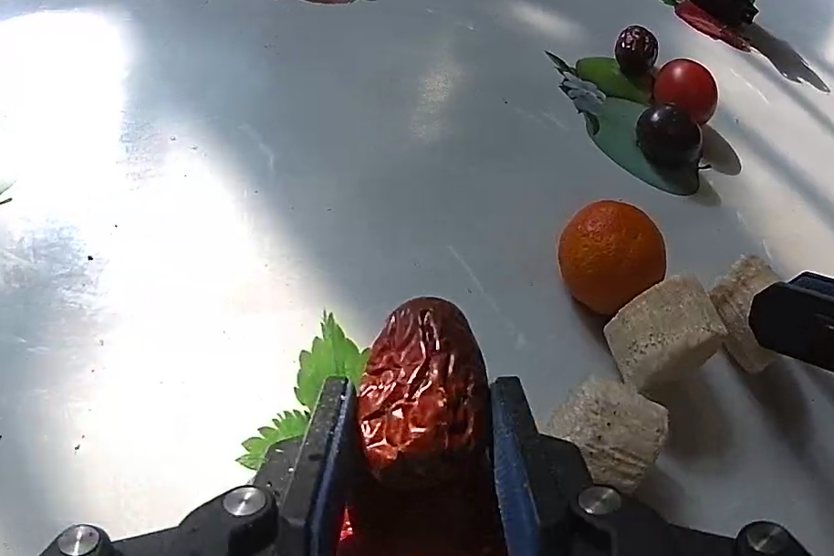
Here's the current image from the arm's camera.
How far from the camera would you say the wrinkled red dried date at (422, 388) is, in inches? 4.3 inches.
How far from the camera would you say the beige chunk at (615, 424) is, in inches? 4.3 inches.
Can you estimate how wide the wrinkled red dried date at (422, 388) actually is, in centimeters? 2.7 centimeters.
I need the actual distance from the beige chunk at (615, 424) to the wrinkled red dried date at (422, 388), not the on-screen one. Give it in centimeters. 4.2 centimeters.
